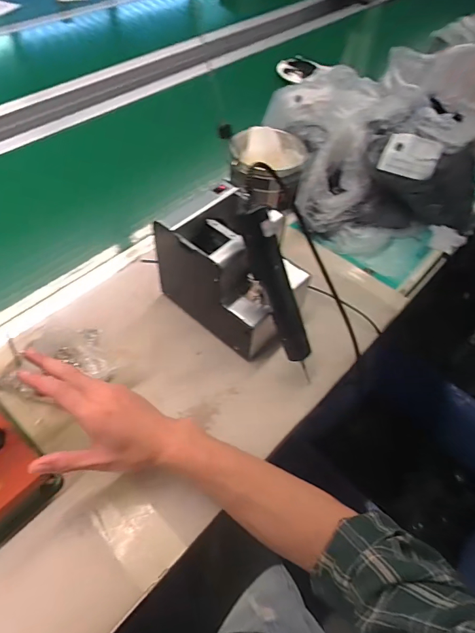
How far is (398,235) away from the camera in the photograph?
2.458 ft

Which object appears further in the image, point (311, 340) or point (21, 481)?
point (311, 340)

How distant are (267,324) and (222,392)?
10.8cm

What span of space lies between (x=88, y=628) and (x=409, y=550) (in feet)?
1.026

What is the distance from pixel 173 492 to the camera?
461 millimetres

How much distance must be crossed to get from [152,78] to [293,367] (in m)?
0.911

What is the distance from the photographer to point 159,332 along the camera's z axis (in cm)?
58.5

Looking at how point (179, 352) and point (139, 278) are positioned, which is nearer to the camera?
point (179, 352)

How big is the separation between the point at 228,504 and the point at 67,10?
171.0cm

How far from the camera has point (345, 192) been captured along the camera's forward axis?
0.714 meters

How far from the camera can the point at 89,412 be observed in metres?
0.386

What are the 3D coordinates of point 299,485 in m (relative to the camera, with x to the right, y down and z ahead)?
(0.067, 0.180, 0.443)

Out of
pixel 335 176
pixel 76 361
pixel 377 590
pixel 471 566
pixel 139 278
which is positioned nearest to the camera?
pixel 377 590

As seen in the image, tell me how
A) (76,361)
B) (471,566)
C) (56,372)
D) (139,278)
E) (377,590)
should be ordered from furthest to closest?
1. (471,566)
2. (139,278)
3. (76,361)
4. (56,372)
5. (377,590)

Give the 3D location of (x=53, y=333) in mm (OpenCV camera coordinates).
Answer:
(-236, 21, 536)

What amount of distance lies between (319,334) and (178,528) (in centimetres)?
33.0

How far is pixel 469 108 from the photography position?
0.593 meters

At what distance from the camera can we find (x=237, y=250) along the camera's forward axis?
479 millimetres

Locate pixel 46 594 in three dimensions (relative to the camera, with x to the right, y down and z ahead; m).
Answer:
(-0.186, 0.269, 0.403)

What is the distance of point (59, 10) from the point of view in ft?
4.619

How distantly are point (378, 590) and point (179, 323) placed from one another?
1.261 ft

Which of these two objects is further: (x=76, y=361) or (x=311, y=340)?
(x=311, y=340)

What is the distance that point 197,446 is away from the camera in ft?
1.394
